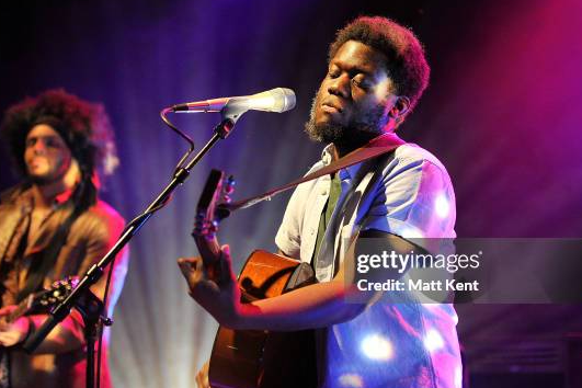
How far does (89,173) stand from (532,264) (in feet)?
10.7

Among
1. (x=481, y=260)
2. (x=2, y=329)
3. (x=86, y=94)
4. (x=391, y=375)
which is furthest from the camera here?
(x=86, y=94)

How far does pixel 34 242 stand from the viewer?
4.79 m

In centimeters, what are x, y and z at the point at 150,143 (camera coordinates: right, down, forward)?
(-119, -43, 610)

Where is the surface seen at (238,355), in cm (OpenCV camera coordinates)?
(-19, 58, 259)

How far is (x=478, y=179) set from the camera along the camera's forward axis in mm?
5554

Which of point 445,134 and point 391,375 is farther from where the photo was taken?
point 445,134

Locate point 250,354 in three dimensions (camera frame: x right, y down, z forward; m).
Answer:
(-0.14, 0.57, 2.54)

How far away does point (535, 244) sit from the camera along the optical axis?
17.6 ft

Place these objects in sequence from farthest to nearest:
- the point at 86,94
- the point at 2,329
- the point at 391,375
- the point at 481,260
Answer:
the point at 86,94 > the point at 481,260 > the point at 2,329 > the point at 391,375

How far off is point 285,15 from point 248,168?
4.26 ft

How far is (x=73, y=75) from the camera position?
6176 millimetres

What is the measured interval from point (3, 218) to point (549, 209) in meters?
3.96

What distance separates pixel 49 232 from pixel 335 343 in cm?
291

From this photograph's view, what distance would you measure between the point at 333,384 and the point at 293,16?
13.4 ft

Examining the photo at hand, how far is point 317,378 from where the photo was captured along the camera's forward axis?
2.50 m

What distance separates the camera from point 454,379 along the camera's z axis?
2.51 meters

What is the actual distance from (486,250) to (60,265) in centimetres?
301

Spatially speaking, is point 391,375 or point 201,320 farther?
point 201,320

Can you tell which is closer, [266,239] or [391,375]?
[391,375]

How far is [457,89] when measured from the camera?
18.5 ft

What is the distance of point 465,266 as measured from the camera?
4.34 m

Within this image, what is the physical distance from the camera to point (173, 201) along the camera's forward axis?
19.8ft
